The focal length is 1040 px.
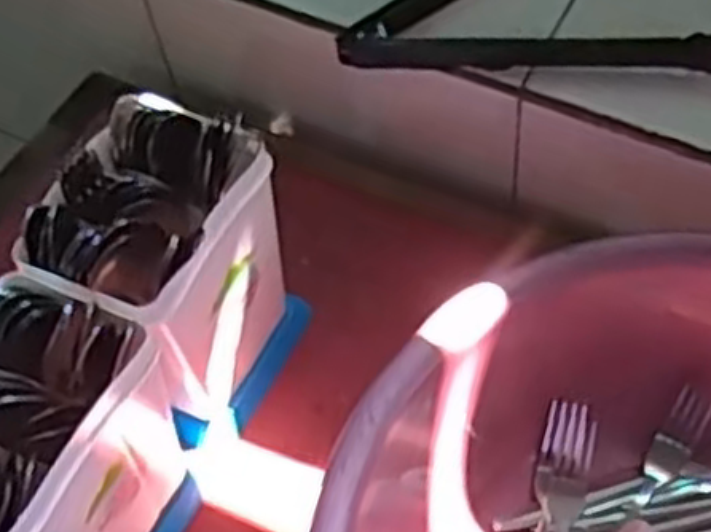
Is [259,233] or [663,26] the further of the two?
[663,26]

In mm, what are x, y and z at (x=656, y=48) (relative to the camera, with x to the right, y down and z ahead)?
(194, -141, 659)

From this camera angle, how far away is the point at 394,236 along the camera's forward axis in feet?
2.436

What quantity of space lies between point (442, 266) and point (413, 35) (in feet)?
0.527

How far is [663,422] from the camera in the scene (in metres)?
0.616

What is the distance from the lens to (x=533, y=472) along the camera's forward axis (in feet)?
2.020

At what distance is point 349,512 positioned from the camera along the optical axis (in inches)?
19.96

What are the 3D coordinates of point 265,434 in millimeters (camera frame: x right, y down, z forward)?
(-55, 106, 667)

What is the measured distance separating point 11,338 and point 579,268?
29.5cm

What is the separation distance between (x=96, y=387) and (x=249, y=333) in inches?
6.67

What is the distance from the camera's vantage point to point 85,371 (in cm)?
48.8

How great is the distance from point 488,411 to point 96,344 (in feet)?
0.731

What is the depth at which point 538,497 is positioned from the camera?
61.5cm

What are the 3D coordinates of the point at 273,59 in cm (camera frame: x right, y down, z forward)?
(-6.0, -15.5, 80.7)

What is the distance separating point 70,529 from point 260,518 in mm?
161

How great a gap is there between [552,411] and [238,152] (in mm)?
237

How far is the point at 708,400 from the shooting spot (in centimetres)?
62.0

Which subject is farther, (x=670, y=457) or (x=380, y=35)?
(x=380, y=35)

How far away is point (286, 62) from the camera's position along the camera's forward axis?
2.628 feet

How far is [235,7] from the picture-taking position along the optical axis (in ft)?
2.628
